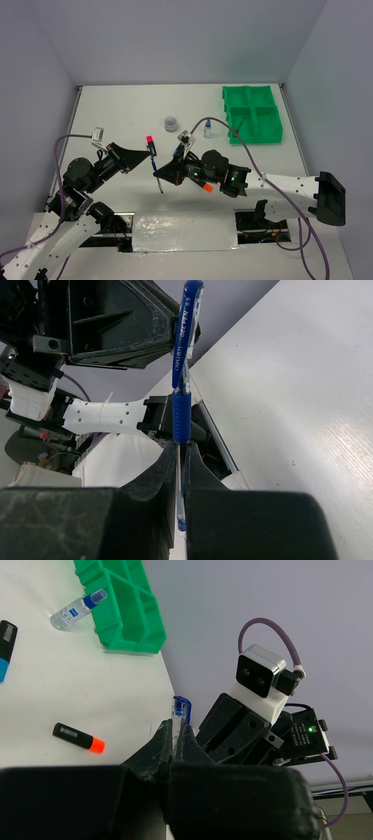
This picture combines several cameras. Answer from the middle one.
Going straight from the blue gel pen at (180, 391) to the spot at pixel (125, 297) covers 6.4 cm.
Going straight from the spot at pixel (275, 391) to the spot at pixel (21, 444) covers 248.4 cm.
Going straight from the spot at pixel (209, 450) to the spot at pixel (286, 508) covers 42.8 cm.
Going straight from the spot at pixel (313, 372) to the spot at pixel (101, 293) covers 36.0 cm.
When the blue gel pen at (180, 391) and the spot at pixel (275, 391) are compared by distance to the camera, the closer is the blue gel pen at (180, 391).
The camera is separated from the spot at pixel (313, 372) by 38.7 cm.
